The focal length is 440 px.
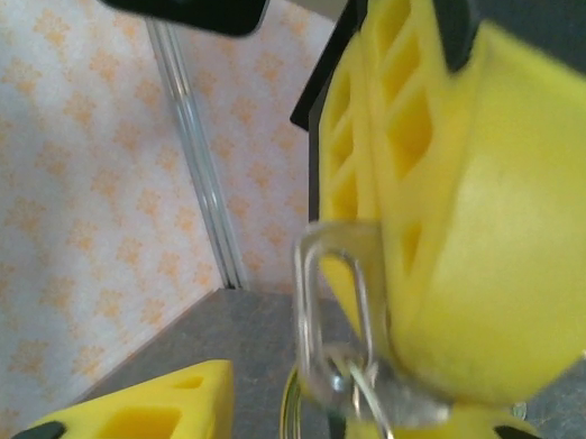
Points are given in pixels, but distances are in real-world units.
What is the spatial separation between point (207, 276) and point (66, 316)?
12.23 inches

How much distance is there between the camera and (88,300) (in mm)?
688

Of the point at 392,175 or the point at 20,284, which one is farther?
the point at 20,284

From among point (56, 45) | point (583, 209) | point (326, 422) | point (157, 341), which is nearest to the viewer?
point (583, 209)

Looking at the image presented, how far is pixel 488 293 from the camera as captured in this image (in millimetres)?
47

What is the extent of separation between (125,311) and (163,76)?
0.435 m

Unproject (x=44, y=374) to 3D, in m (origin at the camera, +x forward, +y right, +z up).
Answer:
(0.624, -0.362, -0.226)

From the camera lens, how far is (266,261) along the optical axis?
91.6 cm

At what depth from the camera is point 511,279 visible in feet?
0.155

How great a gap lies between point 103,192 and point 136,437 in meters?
0.708

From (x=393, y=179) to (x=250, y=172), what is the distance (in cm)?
79.6

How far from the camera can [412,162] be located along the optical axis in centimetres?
6.1

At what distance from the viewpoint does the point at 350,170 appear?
0.075 meters

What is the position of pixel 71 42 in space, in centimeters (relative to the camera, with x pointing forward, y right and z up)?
(66.6, -34.6, 27.7)

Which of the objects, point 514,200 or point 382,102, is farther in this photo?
point 382,102

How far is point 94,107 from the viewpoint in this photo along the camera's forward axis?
27.59 inches

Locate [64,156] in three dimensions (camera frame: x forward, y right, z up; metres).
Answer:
(0.658, -0.351, 0.096)

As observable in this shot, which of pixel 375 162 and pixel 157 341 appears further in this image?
pixel 157 341

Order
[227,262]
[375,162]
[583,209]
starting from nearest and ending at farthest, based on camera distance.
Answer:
[583,209], [375,162], [227,262]

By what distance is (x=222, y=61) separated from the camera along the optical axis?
78.0 centimetres

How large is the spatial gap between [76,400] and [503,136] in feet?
2.492

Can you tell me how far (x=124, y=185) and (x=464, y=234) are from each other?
30.30 inches

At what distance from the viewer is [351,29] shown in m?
0.101
